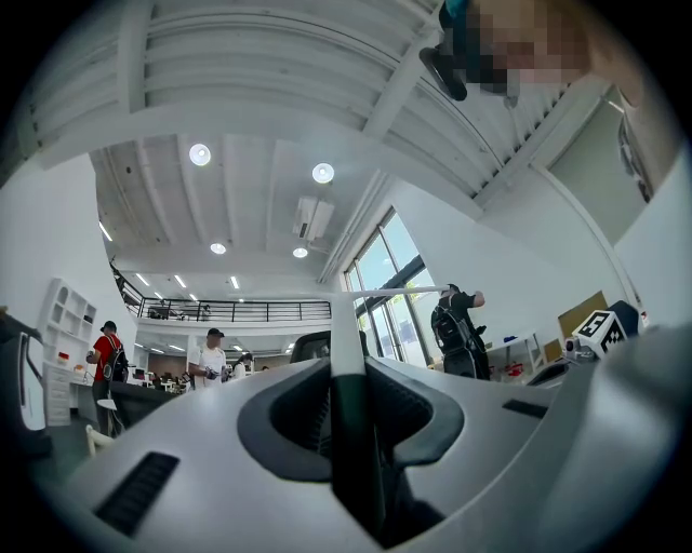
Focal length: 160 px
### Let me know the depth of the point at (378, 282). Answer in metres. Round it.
4.64 metres.

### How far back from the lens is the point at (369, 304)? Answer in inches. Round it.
193 inches.

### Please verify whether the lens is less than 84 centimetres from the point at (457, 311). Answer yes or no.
No.

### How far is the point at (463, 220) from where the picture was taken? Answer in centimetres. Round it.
218 centimetres.

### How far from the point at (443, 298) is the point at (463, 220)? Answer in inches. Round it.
61 inches.

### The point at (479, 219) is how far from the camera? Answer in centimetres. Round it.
194 centimetres.

